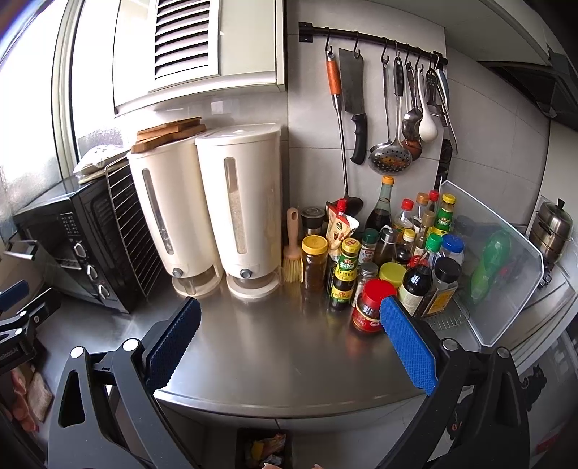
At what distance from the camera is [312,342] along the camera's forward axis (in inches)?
17.41

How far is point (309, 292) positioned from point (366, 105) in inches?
19.60

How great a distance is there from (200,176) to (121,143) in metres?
0.50

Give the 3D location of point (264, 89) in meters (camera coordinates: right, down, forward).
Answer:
(-0.055, -0.353, 0.443)

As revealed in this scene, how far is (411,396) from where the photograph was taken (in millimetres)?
300

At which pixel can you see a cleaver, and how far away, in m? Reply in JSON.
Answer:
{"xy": [352, 105], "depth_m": 0.440}

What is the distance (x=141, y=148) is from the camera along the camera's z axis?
311 mm

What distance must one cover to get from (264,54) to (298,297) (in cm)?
57.3

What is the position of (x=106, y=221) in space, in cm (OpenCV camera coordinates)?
(-43.5, -3.8, 40.1)

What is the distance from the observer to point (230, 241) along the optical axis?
45.7cm

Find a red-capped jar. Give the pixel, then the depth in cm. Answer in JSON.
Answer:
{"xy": [372, 305], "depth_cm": 39.8}

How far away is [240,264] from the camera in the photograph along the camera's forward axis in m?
0.49

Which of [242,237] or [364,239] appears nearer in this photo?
[242,237]

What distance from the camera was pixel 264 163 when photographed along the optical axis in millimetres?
383

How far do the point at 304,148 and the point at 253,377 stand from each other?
1.740 feet

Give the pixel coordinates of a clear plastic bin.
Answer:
(495, 263)

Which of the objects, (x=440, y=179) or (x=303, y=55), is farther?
(x=440, y=179)

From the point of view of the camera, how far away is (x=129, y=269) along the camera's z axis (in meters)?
0.49

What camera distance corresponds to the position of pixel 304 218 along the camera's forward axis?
0.54m

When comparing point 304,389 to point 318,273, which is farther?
point 318,273
